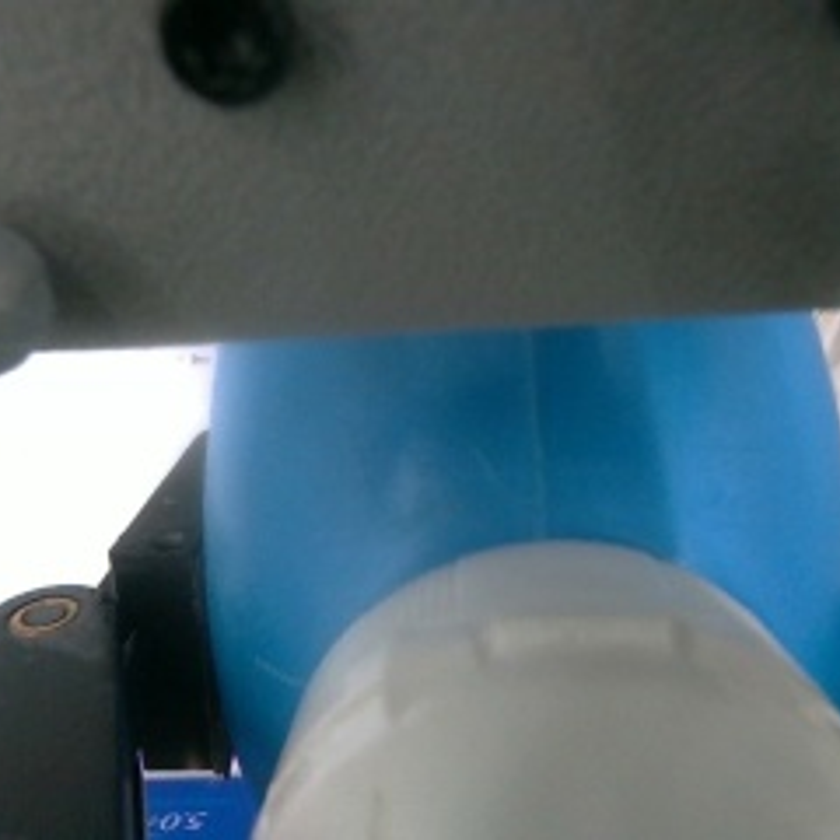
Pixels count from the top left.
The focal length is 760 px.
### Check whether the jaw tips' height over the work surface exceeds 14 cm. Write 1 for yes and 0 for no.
1

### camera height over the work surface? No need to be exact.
The camera is at 30 cm.

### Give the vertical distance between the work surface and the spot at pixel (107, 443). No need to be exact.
Its height is 0 cm.

